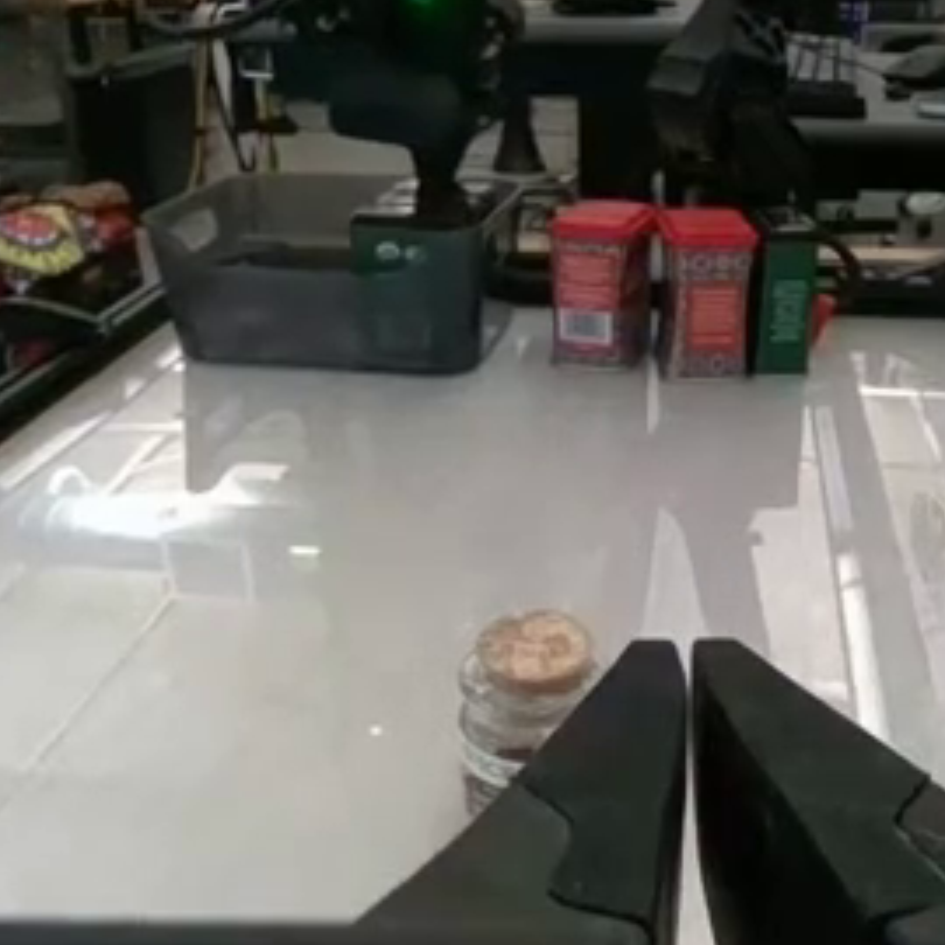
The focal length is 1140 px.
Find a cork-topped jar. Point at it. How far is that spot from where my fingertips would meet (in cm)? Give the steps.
Where the fingertips would meet: pixel (688, 685), depth ≈ 11.0 cm
Cork-topped jar: pixel (530, 666), depth ≈ 28.2 cm
Ahead = object depth − fingertip depth = 28.2 − 11.0 = 17.2 cm
Right of the fingertips ≈ -2.3 cm
Down from the fingertips ≈ 2.5 cm
Straight-line distance = √(ahead² + right² + down²) = √(17.2² + (-2.3)² + 2.5²) = 17.5 cm
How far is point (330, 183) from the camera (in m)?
0.674
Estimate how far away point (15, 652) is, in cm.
39.5
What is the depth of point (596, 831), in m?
0.068
